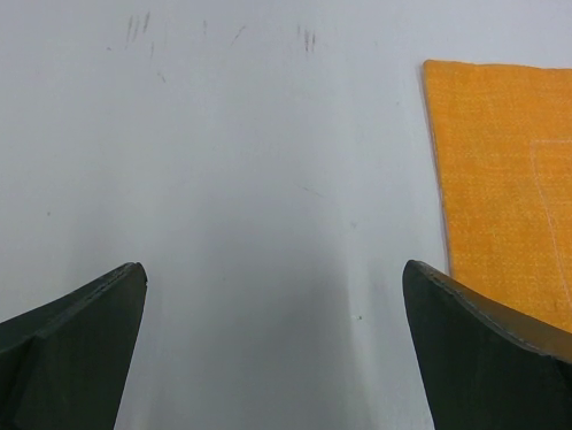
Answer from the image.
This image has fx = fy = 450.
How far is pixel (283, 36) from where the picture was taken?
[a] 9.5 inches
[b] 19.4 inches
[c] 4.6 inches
[a] 9.5 inches
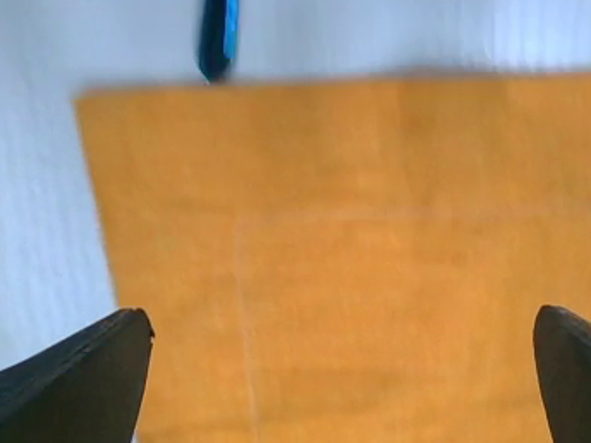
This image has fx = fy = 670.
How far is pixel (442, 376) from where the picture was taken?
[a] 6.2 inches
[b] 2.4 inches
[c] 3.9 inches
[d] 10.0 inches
[d] 10.0 inches
